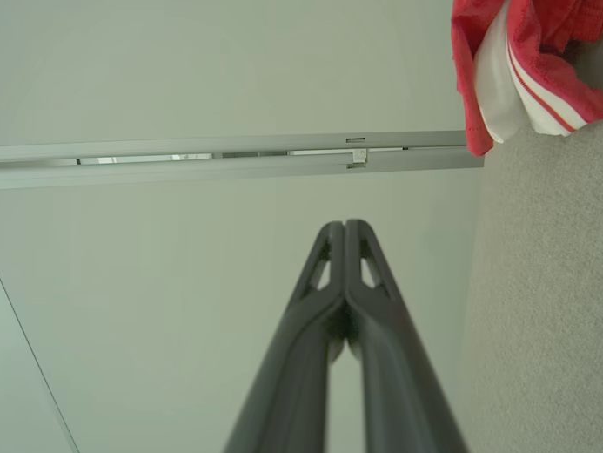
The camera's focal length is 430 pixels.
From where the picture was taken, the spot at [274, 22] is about 67.0 centimeters away.
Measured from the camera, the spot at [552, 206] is 23.9 centimeters away.
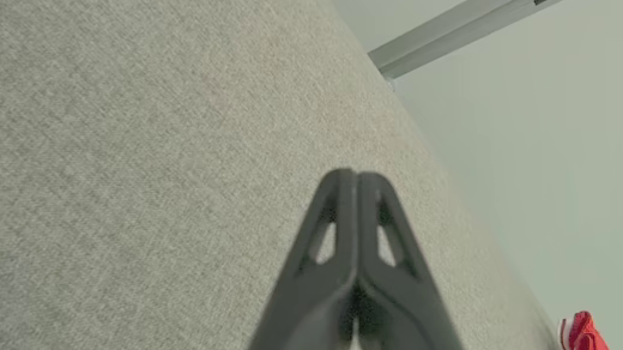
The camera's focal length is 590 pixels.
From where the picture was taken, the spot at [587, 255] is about 100.6 centimeters away.
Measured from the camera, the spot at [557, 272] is 104.6 centimeters away.
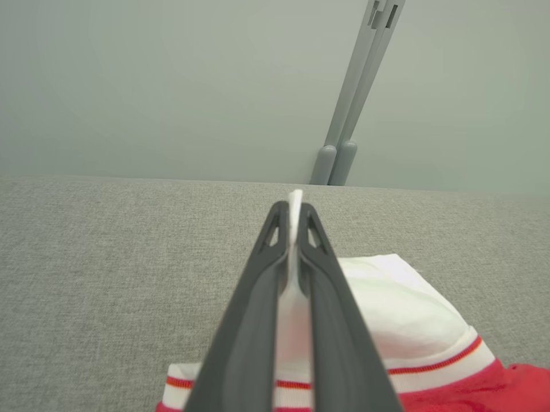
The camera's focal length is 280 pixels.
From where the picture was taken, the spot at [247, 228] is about 21.3 centimeters away.
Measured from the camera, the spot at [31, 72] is 38.2 centimeters away.
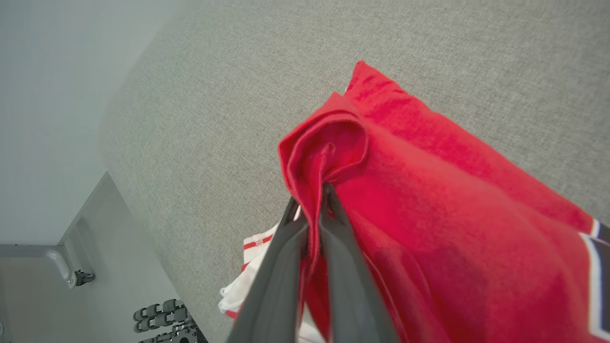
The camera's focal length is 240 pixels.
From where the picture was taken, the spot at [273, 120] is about 20.2 centimeters away.
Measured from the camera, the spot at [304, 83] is 20.2 centimeters away.
